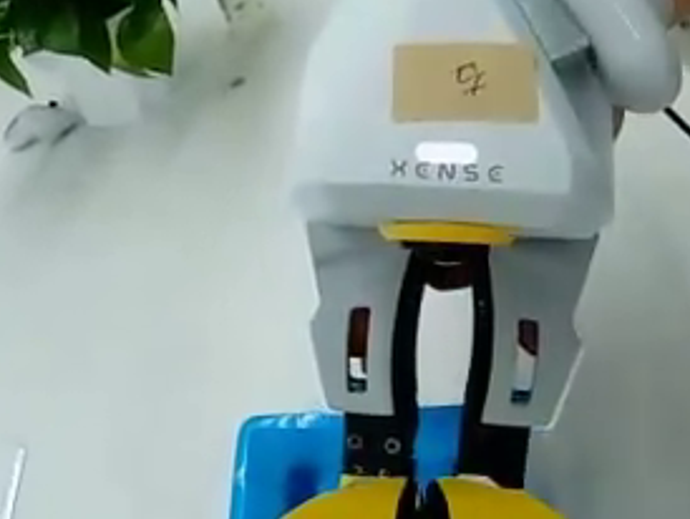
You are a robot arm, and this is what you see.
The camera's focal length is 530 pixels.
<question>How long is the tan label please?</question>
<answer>Approx. 2.5 cm.</answer>
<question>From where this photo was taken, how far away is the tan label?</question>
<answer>Approx. 9.1 cm.</answer>
